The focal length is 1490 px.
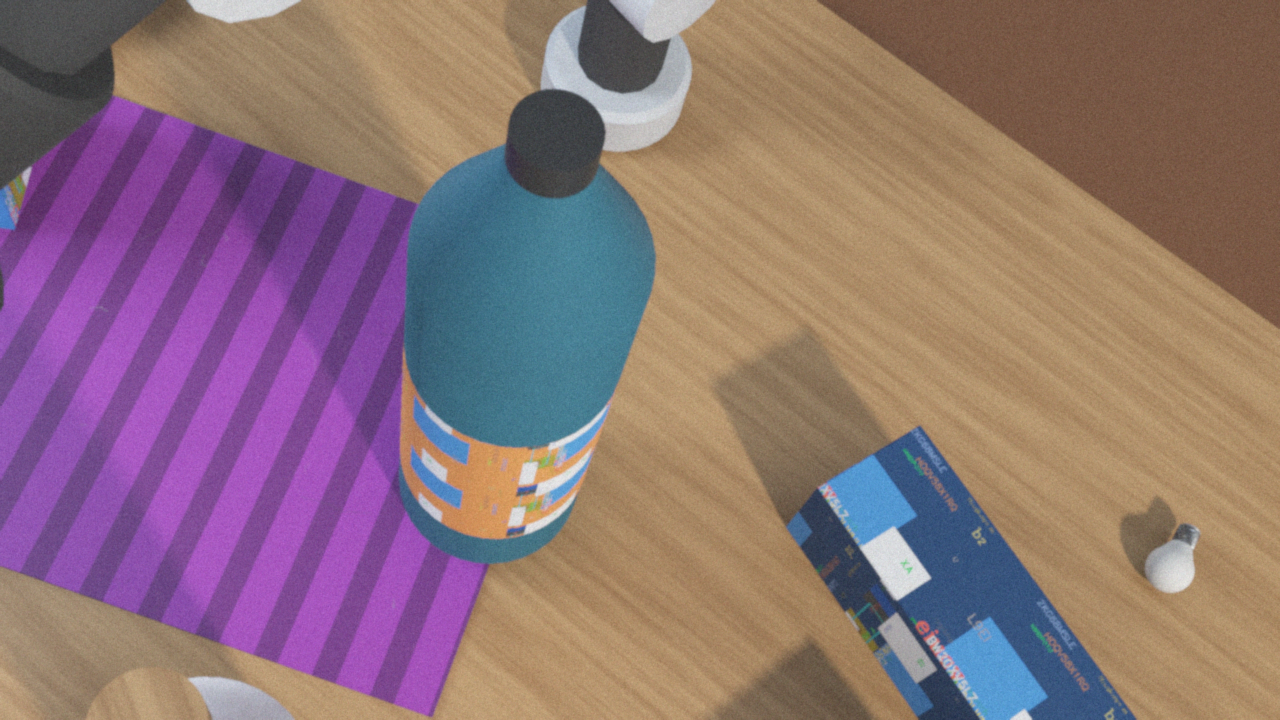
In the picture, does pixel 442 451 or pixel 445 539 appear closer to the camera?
pixel 442 451

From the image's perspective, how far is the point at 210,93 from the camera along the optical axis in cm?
80.1

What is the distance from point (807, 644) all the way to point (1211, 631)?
215 millimetres

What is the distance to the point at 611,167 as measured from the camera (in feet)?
2.70

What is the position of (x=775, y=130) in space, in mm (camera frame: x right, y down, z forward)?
(78, -131, 849)

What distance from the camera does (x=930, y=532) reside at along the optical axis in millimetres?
694

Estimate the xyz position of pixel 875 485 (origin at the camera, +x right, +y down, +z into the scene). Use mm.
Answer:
(111, 59, 699)

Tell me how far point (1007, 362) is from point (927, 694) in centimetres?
20.3

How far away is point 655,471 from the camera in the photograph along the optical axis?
0.75m

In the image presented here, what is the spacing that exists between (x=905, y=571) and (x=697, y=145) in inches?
11.08

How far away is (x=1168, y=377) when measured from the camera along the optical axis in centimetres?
82.2

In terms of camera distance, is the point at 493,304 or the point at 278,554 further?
the point at 278,554

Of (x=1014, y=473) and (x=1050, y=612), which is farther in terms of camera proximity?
(x=1014, y=473)

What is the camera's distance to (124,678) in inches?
14.92

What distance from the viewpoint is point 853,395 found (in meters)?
0.79

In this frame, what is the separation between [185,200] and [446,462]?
10.07 inches

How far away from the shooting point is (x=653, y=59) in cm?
78.1
